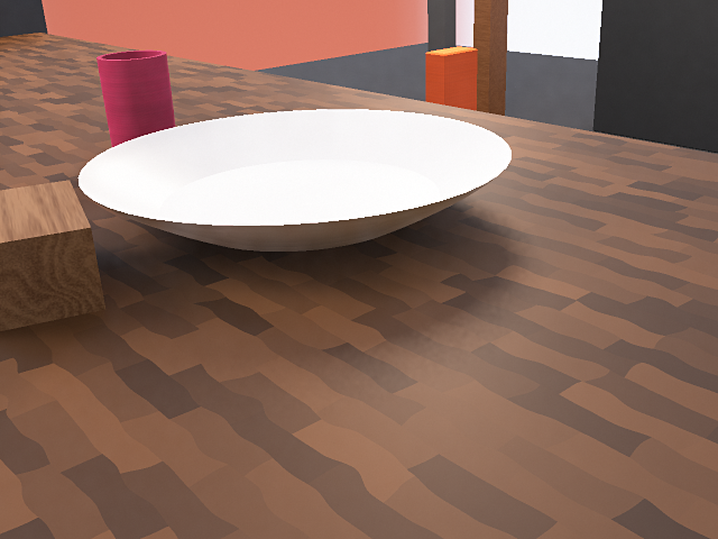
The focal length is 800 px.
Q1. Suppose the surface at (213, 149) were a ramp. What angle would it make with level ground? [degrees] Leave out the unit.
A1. 32

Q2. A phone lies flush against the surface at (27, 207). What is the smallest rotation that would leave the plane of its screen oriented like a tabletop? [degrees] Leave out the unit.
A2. 0

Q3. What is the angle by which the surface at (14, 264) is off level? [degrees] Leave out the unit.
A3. 90

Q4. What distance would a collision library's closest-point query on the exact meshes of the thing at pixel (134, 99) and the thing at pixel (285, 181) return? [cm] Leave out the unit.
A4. 5.5

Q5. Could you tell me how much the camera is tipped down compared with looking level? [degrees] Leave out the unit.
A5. 23

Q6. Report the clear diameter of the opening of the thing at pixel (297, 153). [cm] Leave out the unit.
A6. 23.0

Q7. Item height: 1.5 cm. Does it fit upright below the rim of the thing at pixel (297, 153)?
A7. Yes.

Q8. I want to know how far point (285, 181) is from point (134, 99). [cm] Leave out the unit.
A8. 14.9

